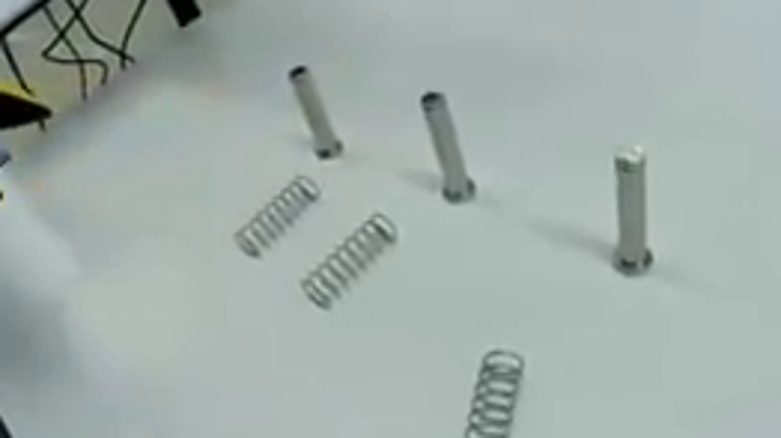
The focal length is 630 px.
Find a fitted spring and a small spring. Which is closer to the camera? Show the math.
Fitted spring: pixel (374, 236), depth ≈ 31.7 cm
Small spring: pixel (281, 213), depth ≈ 35.4 cm
Depths: 31.7 < 35.4
Answer: fitted spring
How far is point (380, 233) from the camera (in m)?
0.32
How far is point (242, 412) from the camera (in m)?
0.26
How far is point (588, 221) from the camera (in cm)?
28.1
